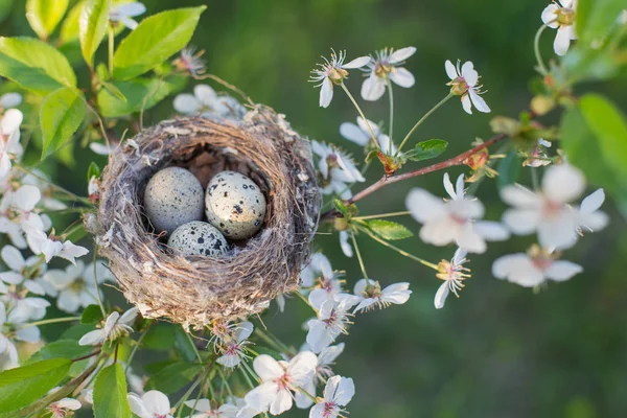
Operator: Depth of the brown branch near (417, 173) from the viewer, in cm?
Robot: 33.1 cm
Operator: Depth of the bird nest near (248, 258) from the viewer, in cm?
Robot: 37.1 cm
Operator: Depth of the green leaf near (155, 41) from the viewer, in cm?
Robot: 36.6 cm
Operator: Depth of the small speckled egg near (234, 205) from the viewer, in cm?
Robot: 39.4 cm
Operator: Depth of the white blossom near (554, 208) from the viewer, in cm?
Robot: 26.2 cm
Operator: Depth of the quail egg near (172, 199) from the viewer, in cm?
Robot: 39.5 cm
